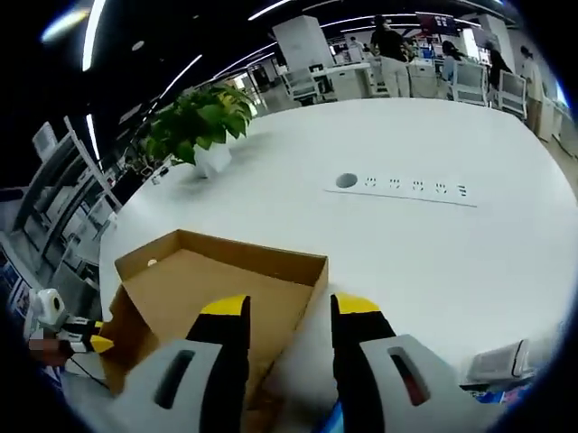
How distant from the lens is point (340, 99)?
8.118 ft

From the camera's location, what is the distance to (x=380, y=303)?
16.9cm

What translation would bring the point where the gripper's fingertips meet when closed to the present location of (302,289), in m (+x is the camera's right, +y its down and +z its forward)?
(0.003, 0.029, 0.071)

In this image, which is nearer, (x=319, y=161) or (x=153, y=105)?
(x=319, y=161)

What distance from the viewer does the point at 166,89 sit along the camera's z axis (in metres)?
3.98

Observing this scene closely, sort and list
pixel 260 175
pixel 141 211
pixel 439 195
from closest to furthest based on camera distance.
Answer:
pixel 439 195 < pixel 260 175 < pixel 141 211

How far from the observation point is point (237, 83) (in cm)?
472.7

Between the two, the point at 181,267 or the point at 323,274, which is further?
the point at 181,267

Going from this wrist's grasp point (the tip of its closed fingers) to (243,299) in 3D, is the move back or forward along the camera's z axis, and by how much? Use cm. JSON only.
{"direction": "back", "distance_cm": 3.1}

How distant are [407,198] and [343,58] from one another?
5.20 metres

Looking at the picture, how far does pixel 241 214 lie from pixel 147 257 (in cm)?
20.4

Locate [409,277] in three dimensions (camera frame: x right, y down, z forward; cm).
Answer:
(13.4, 7.2, 17.4)

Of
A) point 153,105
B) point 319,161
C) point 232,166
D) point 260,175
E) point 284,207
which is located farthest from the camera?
point 153,105

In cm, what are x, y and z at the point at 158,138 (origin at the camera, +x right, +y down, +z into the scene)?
(-37.6, -21.5, 41.9)

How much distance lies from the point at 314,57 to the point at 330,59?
1.370 feet

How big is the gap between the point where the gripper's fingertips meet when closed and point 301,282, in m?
0.08

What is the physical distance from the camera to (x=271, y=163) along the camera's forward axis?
0.48 meters

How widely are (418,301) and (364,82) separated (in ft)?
10.29

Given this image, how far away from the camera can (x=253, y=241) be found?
1.001ft

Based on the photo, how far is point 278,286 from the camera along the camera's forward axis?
8.20 inches

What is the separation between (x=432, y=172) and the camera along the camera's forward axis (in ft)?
0.86

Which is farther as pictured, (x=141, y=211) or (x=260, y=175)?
(x=141, y=211)

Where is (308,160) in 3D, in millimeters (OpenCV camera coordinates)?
(43, -123, 426)

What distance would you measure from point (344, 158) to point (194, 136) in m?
0.40

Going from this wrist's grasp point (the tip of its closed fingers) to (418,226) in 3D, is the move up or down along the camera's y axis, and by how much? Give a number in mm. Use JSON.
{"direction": "up", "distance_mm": 37}

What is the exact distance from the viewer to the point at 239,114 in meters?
0.49

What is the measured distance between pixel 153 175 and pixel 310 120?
54.13 inches
